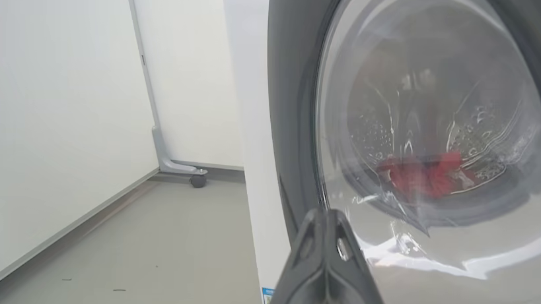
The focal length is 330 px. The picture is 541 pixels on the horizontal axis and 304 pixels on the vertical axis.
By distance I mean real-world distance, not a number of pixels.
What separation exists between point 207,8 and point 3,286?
894mm

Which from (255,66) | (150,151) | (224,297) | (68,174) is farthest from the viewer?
(150,151)

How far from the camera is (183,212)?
1080 millimetres

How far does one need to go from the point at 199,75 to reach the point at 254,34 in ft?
2.437

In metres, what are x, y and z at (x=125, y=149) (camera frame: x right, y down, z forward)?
(-0.465, -0.006, 1.113)

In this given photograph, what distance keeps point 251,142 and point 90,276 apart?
650 millimetres

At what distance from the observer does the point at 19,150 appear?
81.1 centimetres

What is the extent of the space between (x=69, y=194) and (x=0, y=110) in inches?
10.76

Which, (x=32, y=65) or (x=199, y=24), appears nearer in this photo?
(x=32, y=65)

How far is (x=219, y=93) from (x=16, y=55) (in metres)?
0.506

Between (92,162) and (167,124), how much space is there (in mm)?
291

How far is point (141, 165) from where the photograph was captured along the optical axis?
3.911ft

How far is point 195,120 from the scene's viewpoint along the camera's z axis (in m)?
1.166

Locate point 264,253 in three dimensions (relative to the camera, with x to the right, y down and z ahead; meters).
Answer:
(-0.008, 0.167, 0.522)

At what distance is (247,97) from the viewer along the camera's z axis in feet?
1.399

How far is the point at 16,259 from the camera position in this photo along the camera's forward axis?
816 mm

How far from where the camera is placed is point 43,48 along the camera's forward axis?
0.843m

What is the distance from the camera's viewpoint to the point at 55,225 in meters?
0.910

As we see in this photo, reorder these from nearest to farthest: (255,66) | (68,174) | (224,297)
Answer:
(255,66) → (224,297) → (68,174)

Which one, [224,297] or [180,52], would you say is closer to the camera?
[224,297]

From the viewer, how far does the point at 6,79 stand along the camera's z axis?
774mm

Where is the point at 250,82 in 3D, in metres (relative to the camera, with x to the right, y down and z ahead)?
(-0.024, -0.088, 0.416)

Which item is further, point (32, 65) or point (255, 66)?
point (32, 65)
